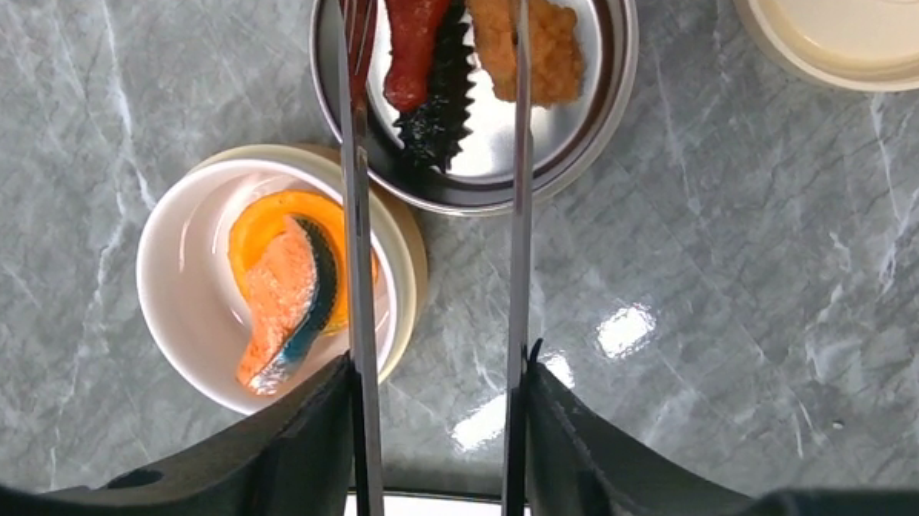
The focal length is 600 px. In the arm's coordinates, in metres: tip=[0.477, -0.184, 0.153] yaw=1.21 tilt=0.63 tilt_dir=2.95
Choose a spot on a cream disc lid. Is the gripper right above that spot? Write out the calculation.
Cream disc lid: at (861, 0)
Going straight down, the gripper lands at: (491, 261)
Error right in the image ≈ 0.139 m
Error up in the image ≈ 0.107 m
Image right, in the arm's axes = (cos(yaw), sin(yaw)) = (cos(1.21), sin(1.21)) = (0.353, 0.936)
Image up, in the arm's axes = (-sin(yaw), cos(yaw)) = (-0.936, 0.353)
Move = error right × image right + error up × image up = 0.139 × (0.353, 0.936) + 0.107 × (-0.936, 0.353) = (-0.051, 0.168) m
Target = tip + move = (0.477, -0.184) + (-0.051, 0.168) = (0.426, -0.016) m
Length of the move = √((-0.051)² + 0.168²) = 0.176 m
Lined up (within 0.02 m)? 0.176 ≥ 0.02, so no
